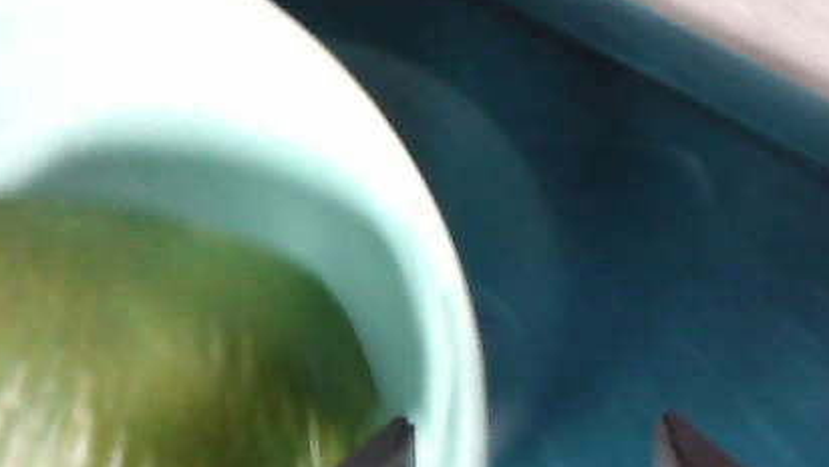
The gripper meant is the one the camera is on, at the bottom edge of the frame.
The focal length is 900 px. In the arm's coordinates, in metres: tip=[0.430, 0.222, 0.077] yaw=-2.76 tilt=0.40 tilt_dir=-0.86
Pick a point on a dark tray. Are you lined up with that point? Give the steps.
Dark tray: pixel (691, 240)
Going straight down, the gripper lands at: (564, 396)
Error right in the image ≈ 0.022 m
Error up in the image ≈ 0.029 m
Image right, in the arm's axes = (cos(yaw), sin(yaw)) = (cos(-2.76), sin(-2.76)) = (-0.928, -0.372)
Image up, in the arm's axes = (-sin(yaw), cos(yaw)) = (0.372, -0.928)
Move = error right × image right + error up × image up = 0.022 × (-0.928, -0.372) + 0.029 × (0.372, -0.928) = (-0.010, -0.035) m
Goal = tip + move = (0.430, 0.222) + (-0.010, -0.035) = (0.420, 0.187) m
Distance to move = √((-0.010)² + (-0.035)²) = 0.036 m
Lined up (within 0.02 m)? 0.036 ≥ 0.02, so no
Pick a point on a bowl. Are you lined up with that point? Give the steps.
Bowl: pixel (65, 55)
Going straight down, the gripper lands at: (564, 396)
Error right in the image ≈ -0.067 m
Error up in the image ≈ 0.054 m
Image right, in the arm's axes = (cos(yaw), sin(yaw)) = (cos(-2.76), sin(-2.76)) = (-0.928, -0.372)
Image up, in the arm's axes = (-sin(yaw), cos(yaw)) = (0.372, -0.928)
Move = error right × image right + error up × image up = -0.067 × (-0.928, -0.372) + 0.054 × (0.372, -0.928) = (0.082, -0.025) m
Goal = tip + move = (0.430, 0.222) + (0.082, -0.025) = (0.512, 0.197) m
Distance to move = √(0.082² + (-0.025)²) = 0.086 m
Lined up (within 0.02 m)? 0.086 ≥ 0.02, so no
